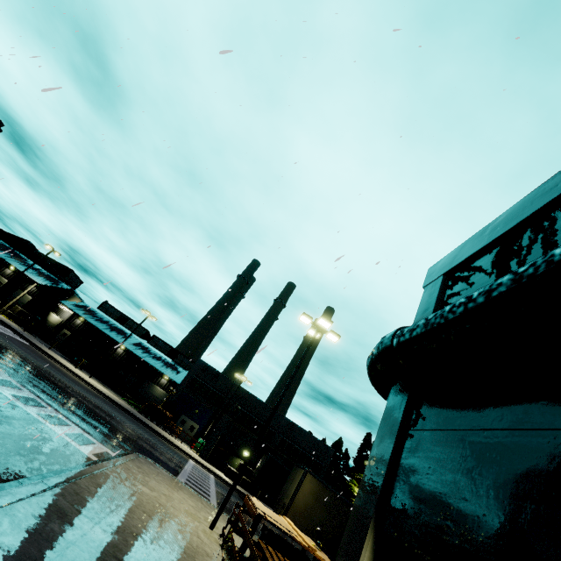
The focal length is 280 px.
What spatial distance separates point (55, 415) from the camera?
12.5m

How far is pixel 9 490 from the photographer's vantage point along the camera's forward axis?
5.19 m

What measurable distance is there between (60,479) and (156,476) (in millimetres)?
7178

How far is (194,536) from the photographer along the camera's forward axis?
8984 mm

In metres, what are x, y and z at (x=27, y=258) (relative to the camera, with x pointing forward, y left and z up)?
(47.19, 42.54, 3.76)

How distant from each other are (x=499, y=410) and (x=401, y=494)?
2575 millimetres

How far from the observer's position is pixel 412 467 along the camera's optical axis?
5672 mm

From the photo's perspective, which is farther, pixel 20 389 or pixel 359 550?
pixel 20 389

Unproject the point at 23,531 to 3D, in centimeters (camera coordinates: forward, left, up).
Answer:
(452, 415, -405)

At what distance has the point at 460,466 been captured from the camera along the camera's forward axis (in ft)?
15.4

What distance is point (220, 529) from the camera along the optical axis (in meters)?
11.5

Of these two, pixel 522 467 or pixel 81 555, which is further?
pixel 81 555

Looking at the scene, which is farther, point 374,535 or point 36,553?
point 374,535

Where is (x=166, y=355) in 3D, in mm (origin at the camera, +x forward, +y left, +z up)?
(53250, 21716, -14228)

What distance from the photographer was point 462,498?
4.34 metres

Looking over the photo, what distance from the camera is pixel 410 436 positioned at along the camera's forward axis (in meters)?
6.07

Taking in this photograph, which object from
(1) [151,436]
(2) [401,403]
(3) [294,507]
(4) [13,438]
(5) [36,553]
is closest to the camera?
(5) [36,553]

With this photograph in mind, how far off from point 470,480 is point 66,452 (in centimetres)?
1166

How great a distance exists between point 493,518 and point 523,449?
3.30ft

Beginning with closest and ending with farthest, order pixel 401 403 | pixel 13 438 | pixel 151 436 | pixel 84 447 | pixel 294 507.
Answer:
pixel 401 403 < pixel 13 438 < pixel 84 447 < pixel 294 507 < pixel 151 436

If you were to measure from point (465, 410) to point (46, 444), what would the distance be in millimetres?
11911

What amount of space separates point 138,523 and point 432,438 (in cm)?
768

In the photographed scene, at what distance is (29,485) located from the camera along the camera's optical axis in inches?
226
